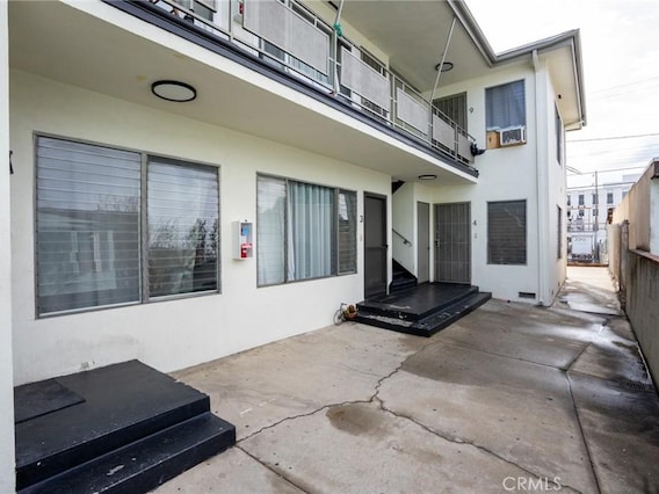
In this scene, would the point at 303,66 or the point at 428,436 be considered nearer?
the point at 428,436

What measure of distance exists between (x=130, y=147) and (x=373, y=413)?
3.75 metres

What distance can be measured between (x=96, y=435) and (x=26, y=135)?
2694 mm

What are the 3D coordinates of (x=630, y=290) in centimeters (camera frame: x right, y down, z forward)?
(594, 86, 686)

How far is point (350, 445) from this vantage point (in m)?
2.69

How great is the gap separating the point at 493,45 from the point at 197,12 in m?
7.12

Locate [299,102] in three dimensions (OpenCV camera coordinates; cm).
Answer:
(-34, -166, 393)

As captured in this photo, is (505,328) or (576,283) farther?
(576,283)

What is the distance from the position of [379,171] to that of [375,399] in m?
5.31

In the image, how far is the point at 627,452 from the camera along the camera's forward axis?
2.68 meters

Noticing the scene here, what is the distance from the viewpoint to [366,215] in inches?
293

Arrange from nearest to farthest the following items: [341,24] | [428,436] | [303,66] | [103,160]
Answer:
[428,436] → [103,160] → [303,66] → [341,24]

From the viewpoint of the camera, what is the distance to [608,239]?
16920 mm

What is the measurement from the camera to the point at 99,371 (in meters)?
3.33

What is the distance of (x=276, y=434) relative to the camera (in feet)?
9.30

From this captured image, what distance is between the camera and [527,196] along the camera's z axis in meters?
8.55

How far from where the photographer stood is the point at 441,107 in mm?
9952

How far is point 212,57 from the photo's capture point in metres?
3.01

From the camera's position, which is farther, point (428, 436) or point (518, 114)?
point (518, 114)

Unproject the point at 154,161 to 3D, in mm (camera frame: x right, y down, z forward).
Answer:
(-2046, -998, 3963)

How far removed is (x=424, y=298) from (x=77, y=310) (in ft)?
20.4

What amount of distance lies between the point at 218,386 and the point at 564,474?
10.2 feet

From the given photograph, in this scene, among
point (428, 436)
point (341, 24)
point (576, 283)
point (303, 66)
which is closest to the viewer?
point (428, 436)
